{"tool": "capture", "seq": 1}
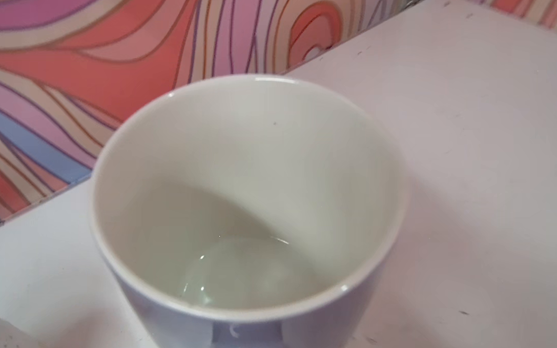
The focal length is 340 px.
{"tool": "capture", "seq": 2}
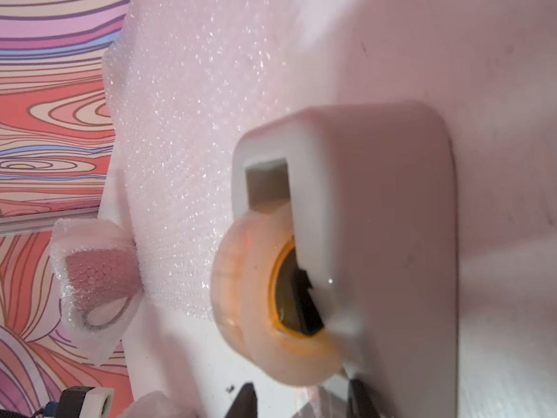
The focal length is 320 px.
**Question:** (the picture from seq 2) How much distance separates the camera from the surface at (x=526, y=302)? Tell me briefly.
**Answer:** 8.4 centimetres from the camera.

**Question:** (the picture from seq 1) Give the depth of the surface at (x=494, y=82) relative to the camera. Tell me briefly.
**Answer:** Estimated at 38.3 centimetres.

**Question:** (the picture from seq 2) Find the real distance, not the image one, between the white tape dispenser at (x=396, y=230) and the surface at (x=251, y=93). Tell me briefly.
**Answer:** Roughly 13.4 centimetres.

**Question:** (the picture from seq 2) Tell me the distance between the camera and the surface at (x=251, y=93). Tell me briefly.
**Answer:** Its depth is about 18.9 centimetres.

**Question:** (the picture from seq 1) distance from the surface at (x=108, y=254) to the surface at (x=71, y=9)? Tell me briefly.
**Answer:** 30.6 centimetres

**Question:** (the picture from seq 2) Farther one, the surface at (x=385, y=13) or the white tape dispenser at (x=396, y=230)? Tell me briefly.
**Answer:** The more distant is the surface at (x=385, y=13).

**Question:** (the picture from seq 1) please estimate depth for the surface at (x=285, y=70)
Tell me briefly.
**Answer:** Roughly 48.6 centimetres.

